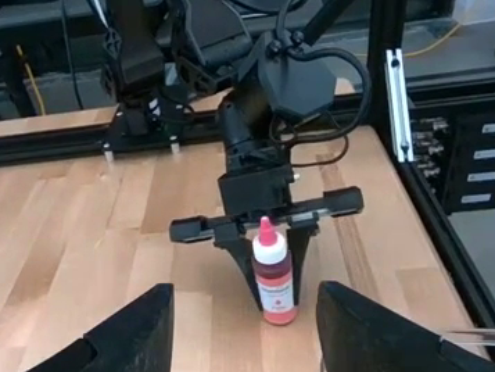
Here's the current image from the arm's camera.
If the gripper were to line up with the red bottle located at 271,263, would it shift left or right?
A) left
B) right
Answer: B
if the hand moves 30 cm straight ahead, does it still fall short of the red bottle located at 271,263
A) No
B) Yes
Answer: A
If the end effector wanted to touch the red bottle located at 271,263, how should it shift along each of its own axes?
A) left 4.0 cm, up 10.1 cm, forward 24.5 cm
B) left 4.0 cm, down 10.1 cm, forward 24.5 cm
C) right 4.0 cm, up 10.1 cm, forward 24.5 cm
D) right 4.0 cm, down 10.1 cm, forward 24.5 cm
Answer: D
